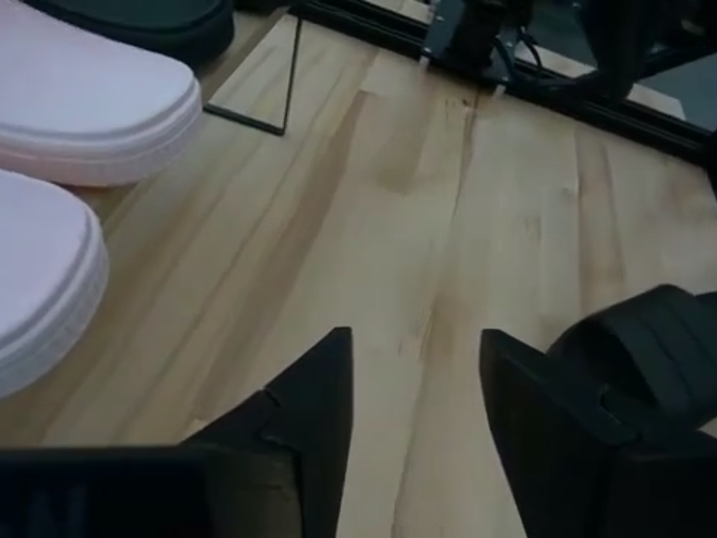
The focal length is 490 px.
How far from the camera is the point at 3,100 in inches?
7.48

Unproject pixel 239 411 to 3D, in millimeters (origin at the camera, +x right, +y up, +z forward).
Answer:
(-17, -20, 68)

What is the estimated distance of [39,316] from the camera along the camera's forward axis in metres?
0.14

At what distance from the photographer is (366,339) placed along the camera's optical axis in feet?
1.20

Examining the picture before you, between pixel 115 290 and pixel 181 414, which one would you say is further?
pixel 115 290

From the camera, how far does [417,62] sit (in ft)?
2.15

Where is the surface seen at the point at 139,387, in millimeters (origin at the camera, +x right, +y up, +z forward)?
(-138, -75, 309)

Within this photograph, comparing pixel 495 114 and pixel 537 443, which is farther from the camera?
pixel 495 114

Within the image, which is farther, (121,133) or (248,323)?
(248,323)

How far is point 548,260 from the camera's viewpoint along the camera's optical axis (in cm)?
46.7

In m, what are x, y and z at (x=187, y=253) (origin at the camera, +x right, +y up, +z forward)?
(-0.133, 0.012, 0.380)

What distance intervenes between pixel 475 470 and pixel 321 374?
283 millimetres

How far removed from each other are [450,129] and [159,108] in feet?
1.40

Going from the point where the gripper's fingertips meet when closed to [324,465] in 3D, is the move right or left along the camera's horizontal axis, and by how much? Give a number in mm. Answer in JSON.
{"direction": "left", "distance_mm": 19}

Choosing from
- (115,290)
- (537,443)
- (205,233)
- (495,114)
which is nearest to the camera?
(537,443)

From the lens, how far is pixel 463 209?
48.4cm

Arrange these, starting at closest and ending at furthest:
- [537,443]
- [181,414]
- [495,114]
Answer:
[537,443], [181,414], [495,114]

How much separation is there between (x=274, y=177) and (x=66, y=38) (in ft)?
0.78

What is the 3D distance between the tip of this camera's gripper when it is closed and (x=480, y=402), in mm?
269

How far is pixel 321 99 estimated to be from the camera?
54.9cm

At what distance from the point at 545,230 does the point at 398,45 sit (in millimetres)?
340

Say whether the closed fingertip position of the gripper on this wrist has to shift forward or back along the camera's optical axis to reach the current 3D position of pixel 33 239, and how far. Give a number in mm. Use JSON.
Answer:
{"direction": "forward", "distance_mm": 43}

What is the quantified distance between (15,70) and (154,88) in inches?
2.10

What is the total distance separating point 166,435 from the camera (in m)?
0.29

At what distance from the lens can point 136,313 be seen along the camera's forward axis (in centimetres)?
33.9

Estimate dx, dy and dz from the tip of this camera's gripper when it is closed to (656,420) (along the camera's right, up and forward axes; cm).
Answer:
(2.7, 0.0, -4.5)

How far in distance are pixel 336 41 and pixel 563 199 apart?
35.7cm
